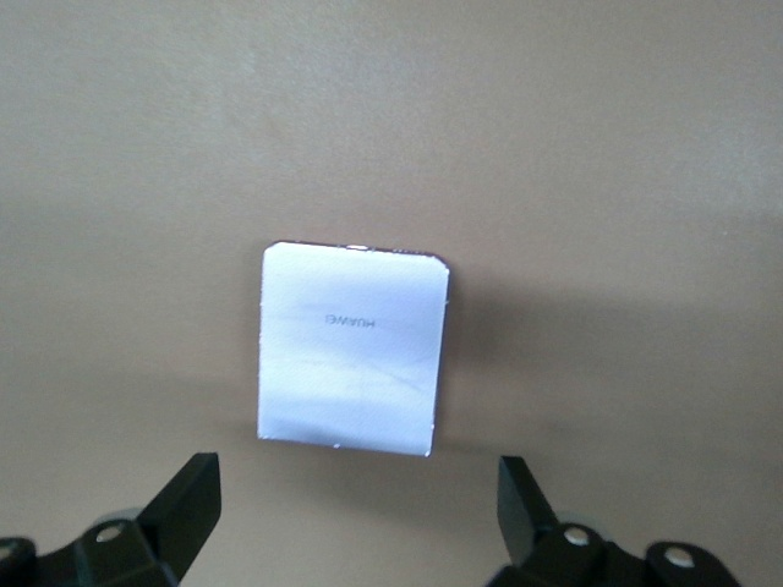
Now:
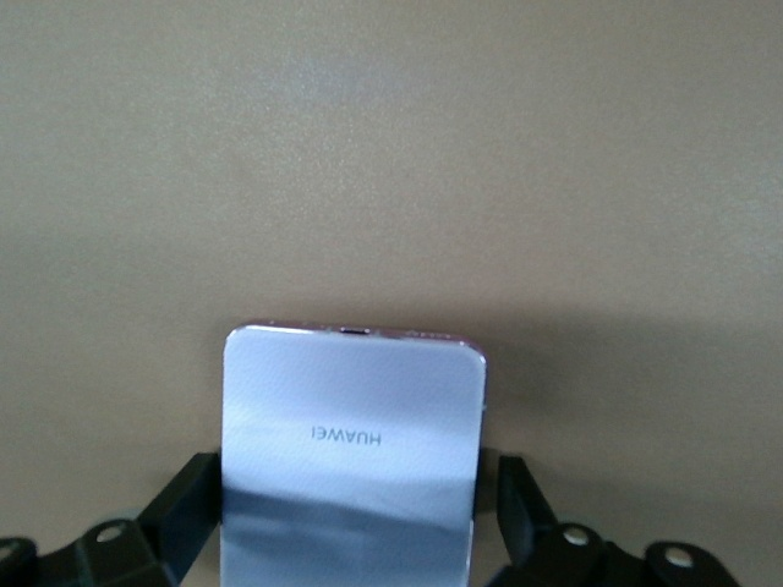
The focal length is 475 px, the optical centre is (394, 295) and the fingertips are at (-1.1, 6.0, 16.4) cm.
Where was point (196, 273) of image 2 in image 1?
[239, 205]
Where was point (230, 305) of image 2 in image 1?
[265, 230]
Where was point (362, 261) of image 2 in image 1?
[362, 198]
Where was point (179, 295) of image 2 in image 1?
[225, 222]
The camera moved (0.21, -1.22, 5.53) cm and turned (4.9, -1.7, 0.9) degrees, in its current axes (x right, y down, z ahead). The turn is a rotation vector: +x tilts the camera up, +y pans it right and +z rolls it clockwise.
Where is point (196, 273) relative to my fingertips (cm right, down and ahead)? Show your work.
Same point in image 1: (239, 205)
Lens distortion: small
With the camera's turn undone = (239, 205) rotated by (-4.9, 1.7, -0.9) degrees = (255, 249)
Disparity in x = 255 − 196 = 59 px
Pixels from centre = 255 − 394 = -139 px
Depth = (focal length × move right − pixels from centre × move ahead) ÷ disparity = (475 × 0.21 − (-139) × 5.53) ÷ 59 = (99.75 − (-768.67)) ÷ 59 = 868.42 ÷ 59 = 14.7 cm
Right of the camera = (x − centre x) × depth ÷ focal length = (196 − 394) × 14.7 ÷ 475 = -6.1 cm
Down from the camera = (y − centre y) × depth ÷ focal length = (273 − 295) × 14.7 ÷ 475 = -0.7 cm
Offset = (right, down, depth) − fingertips = (-6.1, -0.7, 14.7) − (-1.1, 6.0, 16.4) = (-5.0, -6.7, -1.7) cm
Between the fingers? no
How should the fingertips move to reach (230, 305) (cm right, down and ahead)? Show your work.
Same point in image 1: (265, 230)
Lens distortion: small
With the camera's turn undone = (265, 230) rotated by (-4.9, 1.7, -0.9) degrees = (280, 273)
Disparity in x = 280 − 230 = 50 px
Pixels from centre = 280 − 394 = -114 px
Depth = (focal length × move right − pixels from centre × move ahead) ÷ disparity = (475 × 0.21 − (-114) × 5.53) ÷ 50 = (99.75 − (-630.42)) ÷ 50 = 730.17 ÷ 50 = 14.6 cm
Right of the camera = (x − centre x) × depth ÷ focal length = (230 − 394) × 14.6 ÷ 475 = -5.0 cm
Down from the camera = (y − centre y) × depth ÷ focal length = (305 − 295) × 14.6 ÷ 475 = 0.3 cm
Offset = (right, down, depth) − fingertips = (-5.0, 0.3, 14.6) − (-1.1, 6.0, 16.4) = (-3.9, -5.7, -1.8) cm
Between the fingers? no
